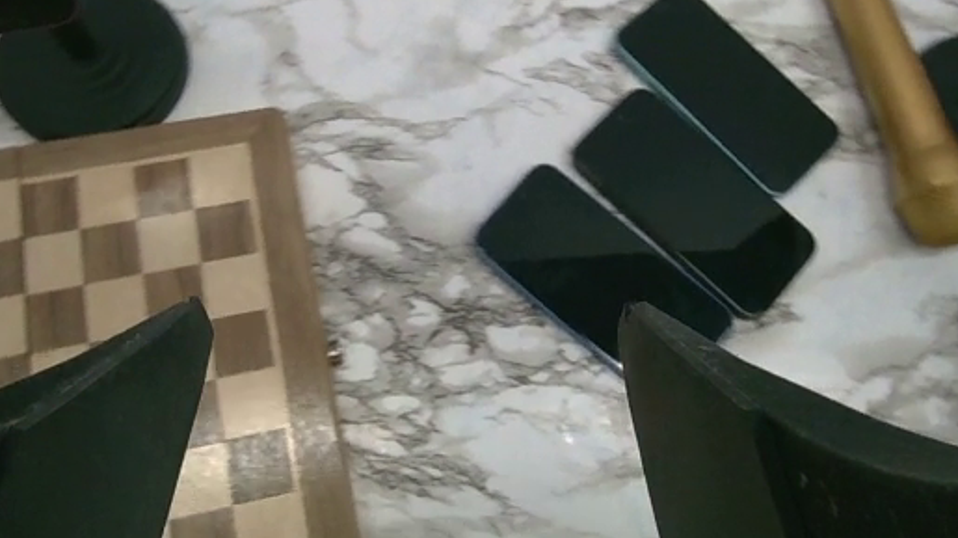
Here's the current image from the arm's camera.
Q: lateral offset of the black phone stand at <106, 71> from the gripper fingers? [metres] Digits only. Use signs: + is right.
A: -0.191
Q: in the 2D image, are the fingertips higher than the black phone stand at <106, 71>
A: no
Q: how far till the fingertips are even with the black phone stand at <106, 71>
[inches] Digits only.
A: 10.3
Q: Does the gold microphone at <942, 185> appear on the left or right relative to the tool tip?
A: right
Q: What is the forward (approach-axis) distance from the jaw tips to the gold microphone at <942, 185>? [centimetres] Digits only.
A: 20.1
